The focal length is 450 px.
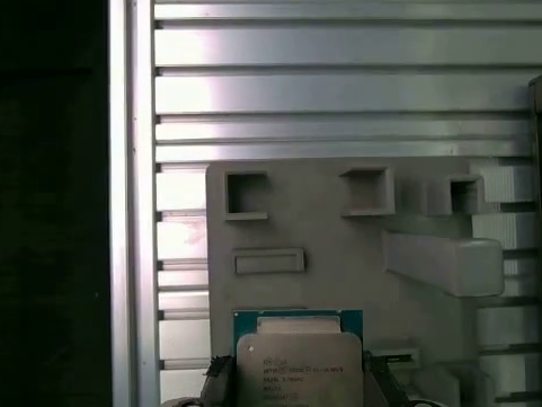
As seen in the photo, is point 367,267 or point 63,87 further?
point 63,87

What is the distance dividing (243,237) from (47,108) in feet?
3.401

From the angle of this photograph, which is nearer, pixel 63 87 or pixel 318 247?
pixel 318 247

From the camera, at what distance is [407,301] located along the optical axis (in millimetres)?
363

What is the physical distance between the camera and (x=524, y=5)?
38.1 centimetres

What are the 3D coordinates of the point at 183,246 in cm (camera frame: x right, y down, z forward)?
(-7.1, 3.5, 36.3)

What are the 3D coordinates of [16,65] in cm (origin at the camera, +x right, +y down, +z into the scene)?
(-67.8, -36.6, 117.5)

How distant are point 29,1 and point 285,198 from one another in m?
1.181

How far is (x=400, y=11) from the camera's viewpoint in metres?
0.376

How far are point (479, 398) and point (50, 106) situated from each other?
1.197 metres

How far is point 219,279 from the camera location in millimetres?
356

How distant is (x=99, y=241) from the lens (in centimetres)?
117.4

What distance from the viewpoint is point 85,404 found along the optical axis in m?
1.167

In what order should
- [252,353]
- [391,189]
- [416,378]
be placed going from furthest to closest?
[416,378] > [391,189] > [252,353]

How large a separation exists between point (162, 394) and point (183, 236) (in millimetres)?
127

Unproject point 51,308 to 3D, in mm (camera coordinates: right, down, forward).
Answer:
(-578, 276, 1170)

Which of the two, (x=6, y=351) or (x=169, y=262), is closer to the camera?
(x=169, y=262)

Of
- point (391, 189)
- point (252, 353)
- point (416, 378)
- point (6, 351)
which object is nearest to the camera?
point (252, 353)

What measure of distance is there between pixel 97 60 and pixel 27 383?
0.876 m

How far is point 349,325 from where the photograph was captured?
0.538ft

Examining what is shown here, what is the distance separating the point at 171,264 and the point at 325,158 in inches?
5.96

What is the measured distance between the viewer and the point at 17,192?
1175 mm

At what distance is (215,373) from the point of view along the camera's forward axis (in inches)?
5.52
